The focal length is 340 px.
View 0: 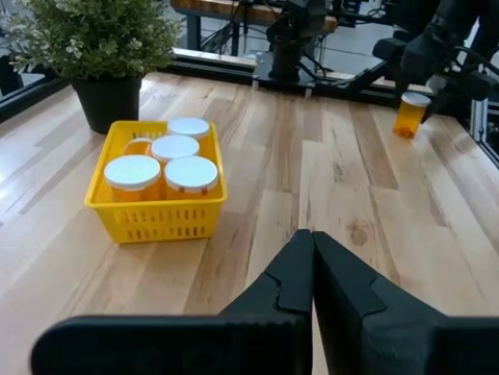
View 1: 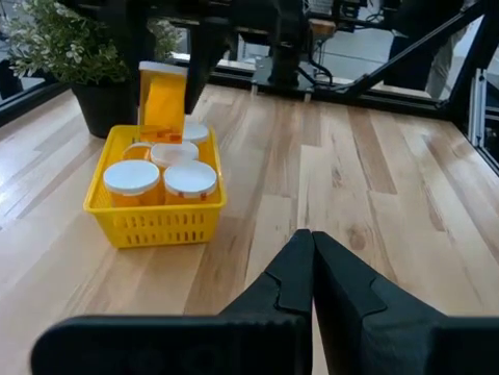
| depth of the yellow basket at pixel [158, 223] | 30.1cm |
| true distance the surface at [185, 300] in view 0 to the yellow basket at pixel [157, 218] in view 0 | 7.3cm |
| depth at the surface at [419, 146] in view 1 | 54.7cm |
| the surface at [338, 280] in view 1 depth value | 7.1cm |
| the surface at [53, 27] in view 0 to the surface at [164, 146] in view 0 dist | 17.3cm |
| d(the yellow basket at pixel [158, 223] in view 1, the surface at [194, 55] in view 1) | 14.6cm |
